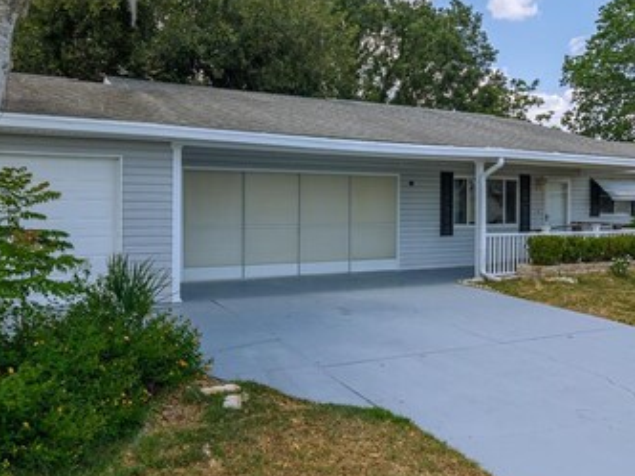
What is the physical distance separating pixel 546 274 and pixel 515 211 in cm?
271

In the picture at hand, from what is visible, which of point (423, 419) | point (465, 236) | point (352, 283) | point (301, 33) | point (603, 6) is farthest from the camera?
point (603, 6)

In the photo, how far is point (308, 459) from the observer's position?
3.57 meters

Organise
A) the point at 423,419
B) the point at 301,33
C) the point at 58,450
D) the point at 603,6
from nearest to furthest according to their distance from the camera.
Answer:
the point at 58,450, the point at 423,419, the point at 301,33, the point at 603,6

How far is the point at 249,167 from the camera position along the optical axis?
33.5ft

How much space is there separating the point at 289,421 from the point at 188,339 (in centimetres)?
127

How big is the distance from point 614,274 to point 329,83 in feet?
38.3

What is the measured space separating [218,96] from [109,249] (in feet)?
16.0

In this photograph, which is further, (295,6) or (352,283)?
(295,6)

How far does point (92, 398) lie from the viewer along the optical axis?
373 centimetres

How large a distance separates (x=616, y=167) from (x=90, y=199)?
11.0 metres

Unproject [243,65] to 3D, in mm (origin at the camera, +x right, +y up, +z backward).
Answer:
(-2255, 5268, -16452)

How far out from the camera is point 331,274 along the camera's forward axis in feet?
36.9

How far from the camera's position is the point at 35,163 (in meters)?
7.16

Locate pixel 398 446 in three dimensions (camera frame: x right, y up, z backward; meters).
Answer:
(0.54, -1.38, -3.81)

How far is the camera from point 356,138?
30.4 ft

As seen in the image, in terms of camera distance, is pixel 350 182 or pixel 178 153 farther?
pixel 350 182

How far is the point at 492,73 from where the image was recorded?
27.7m

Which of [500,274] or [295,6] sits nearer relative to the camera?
[500,274]

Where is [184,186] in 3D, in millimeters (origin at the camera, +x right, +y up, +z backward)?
(-2388, 944, -9785)

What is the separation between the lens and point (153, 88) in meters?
11.0

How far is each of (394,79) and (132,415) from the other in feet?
82.1

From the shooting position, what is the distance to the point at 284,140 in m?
8.44
